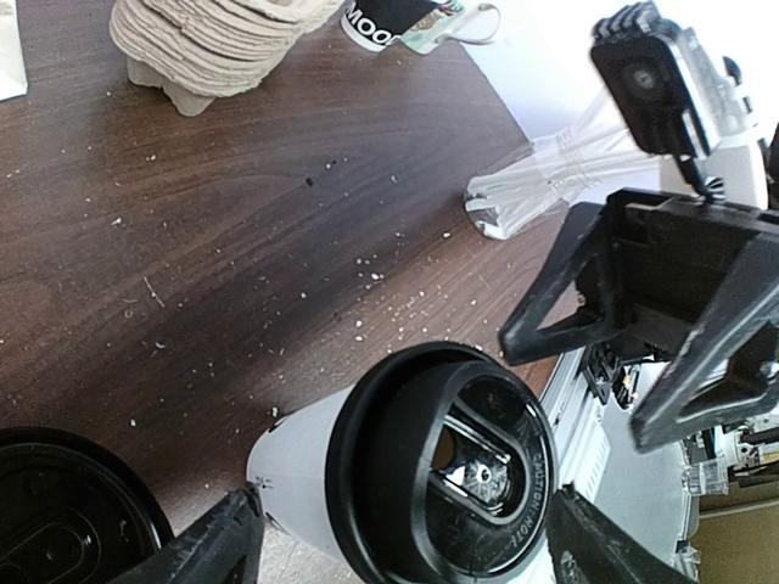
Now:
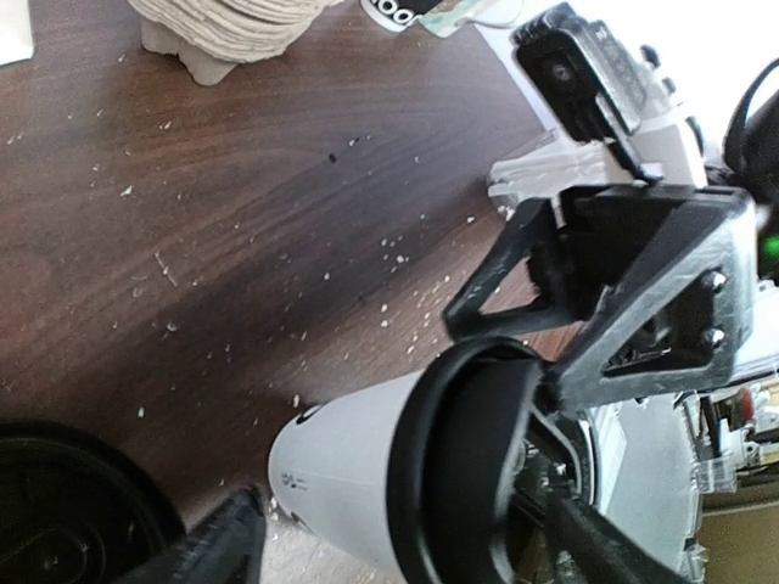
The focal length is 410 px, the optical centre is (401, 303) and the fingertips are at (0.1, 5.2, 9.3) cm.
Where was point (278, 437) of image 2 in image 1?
[256, 444]
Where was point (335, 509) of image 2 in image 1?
[294, 504]
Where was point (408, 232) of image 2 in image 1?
[383, 250]
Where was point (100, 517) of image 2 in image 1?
[96, 514]
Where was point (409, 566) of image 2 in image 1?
[347, 547]
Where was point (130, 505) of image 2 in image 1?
[124, 504]
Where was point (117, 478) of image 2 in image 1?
[111, 480]
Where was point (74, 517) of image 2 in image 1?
[74, 514]
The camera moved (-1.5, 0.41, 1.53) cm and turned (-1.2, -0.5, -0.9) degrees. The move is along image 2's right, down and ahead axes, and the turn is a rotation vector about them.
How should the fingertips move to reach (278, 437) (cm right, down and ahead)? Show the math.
In image 1: (256, 444)
Lens distortion: too large to triangulate
Depth by eye ≈ 17.2 cm
Right of the camera ≈ -5.6 cm
Down from the camera ≈ 6.0 cm
Offset = (right, down, depth) - fingertips = (-5.6, 6.0, 17.2) - (0.1, 5.2, 9.3) = (-5.7, 0.8, 7.9) cm
If I closed now, would that point be between the fingertips? no
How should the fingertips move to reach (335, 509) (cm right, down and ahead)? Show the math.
In image 1: (294, 504)
Lens distortion: too large to triangulate
Depth by eye ≈ 10.7 cm
Right of the camera ≈ -1.9 cm
Down from the camera ≈ 5.9 cm
Offset = (right, down, depth) - fingertips = (-1.9, 5.9, 10.7) - (0.1, 5.2, 9.3) = (-2.0, 0.7, 1.4) cm
If I closed now, would that point be between the fingertips? maybe
